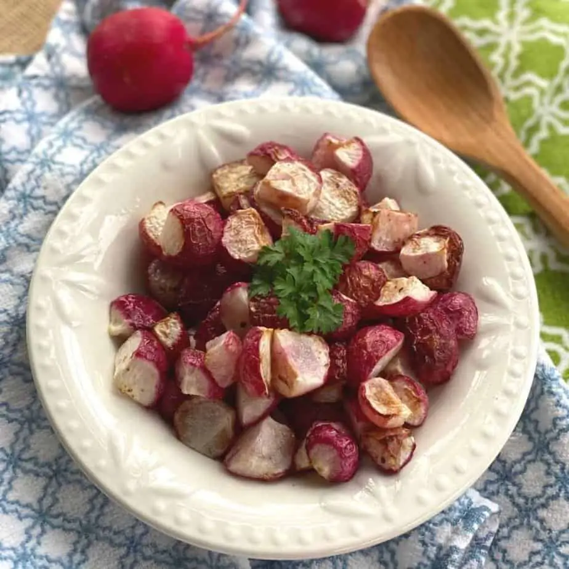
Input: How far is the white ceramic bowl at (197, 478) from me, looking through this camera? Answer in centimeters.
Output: 45.3
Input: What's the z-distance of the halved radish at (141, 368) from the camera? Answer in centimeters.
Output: 46.5
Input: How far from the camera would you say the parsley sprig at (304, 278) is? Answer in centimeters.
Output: 47.1
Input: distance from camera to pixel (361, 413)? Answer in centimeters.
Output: 45.4
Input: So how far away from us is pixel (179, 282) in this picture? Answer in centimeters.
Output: 49.8
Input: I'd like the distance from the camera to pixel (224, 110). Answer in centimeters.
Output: 54.0
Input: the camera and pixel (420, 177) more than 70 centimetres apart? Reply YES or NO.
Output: NO.
